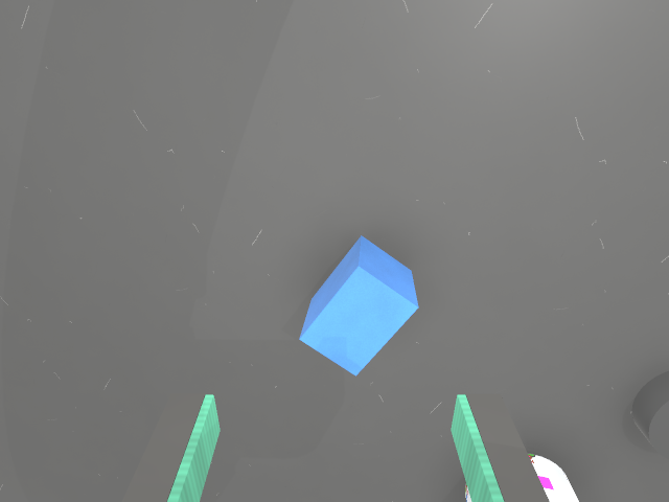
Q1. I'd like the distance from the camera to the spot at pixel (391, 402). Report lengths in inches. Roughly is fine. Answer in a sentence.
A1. It's roughly 12 in from the lens.

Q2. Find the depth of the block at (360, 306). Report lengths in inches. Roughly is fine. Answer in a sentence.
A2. It's about 9 in away.

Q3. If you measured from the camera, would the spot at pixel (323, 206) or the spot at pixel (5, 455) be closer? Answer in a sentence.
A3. The spot at pixel (323, 206) is closer to the camera.

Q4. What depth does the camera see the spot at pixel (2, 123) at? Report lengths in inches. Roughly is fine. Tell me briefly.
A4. 10 in or so.

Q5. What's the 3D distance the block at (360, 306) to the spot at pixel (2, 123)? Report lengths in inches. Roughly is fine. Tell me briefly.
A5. 9 in

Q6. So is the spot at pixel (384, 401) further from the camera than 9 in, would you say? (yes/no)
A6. yes

